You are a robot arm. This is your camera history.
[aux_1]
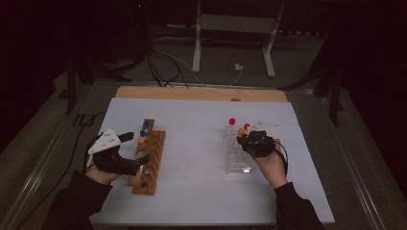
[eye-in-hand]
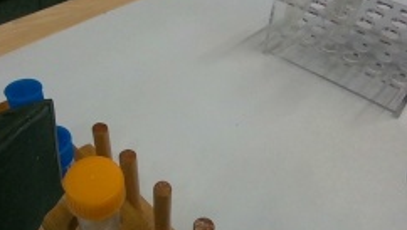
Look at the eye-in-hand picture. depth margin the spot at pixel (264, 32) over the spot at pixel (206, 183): 16 centimetres
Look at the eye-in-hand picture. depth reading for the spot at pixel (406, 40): 31 centimetres
